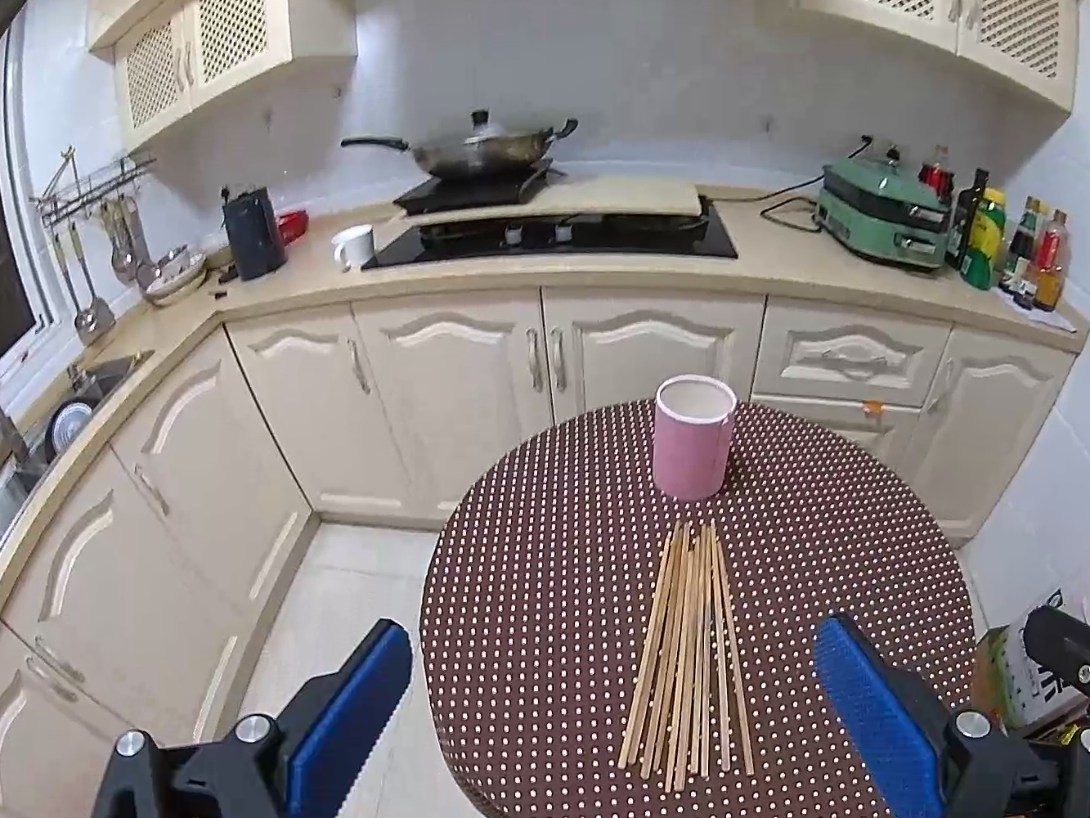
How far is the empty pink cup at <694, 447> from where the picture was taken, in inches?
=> 19.9 in
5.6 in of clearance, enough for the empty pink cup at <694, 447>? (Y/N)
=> Y
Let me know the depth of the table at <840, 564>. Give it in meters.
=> 0.472 m
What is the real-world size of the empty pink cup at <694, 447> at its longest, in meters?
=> 0.137 m
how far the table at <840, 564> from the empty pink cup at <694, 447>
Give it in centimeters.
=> 19.3 cm
